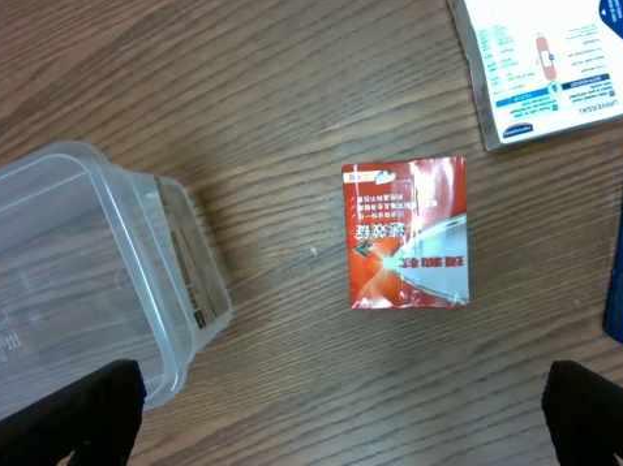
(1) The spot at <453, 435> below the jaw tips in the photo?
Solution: Yes.
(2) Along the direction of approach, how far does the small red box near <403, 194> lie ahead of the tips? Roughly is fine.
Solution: 0.16 metres.
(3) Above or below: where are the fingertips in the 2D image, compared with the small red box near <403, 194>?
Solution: Below.
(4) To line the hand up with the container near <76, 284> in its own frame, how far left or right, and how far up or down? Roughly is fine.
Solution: Left 0.19 metres; down 0.09 metres.
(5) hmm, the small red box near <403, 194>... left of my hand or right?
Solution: Right.
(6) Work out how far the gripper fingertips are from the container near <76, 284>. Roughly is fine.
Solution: 0.29 metres.
